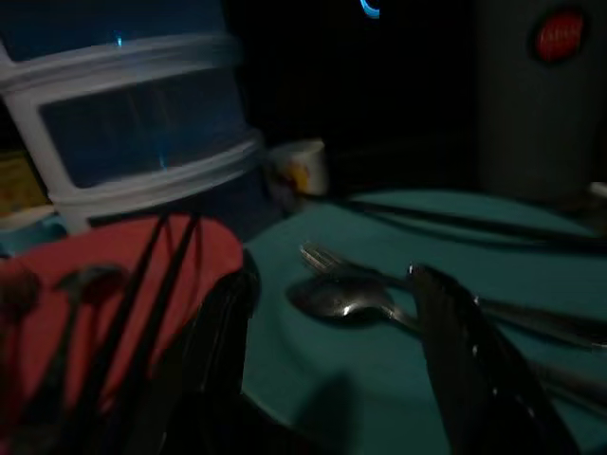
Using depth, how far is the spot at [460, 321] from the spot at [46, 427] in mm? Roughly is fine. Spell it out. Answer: One hundred fifty-three millimetres
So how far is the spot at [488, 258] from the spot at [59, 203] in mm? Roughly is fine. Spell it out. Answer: Three hundred seventy-four millimetres
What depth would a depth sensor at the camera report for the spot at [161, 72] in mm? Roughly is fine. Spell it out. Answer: Three hundred twenty-nine millimetres
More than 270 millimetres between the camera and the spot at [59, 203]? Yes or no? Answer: Yes
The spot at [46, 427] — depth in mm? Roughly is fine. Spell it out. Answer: One hundred forty-three millimetres
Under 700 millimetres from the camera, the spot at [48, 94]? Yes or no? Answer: Yes
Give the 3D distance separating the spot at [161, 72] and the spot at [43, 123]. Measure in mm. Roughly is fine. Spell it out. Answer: One hundred eleven millimetres
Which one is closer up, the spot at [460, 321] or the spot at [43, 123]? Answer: The spot at [460, 321]
